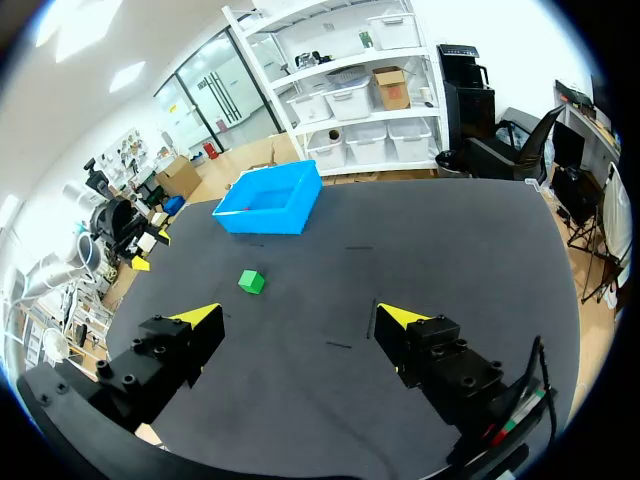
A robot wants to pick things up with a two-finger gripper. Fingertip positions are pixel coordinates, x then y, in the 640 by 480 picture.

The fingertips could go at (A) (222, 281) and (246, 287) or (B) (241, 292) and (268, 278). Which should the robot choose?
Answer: B

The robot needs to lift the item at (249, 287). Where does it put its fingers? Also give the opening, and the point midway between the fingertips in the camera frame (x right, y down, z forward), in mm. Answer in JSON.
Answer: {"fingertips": [[247, 297], [260, 271]], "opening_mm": 57, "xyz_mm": [-96, 91, 364]}

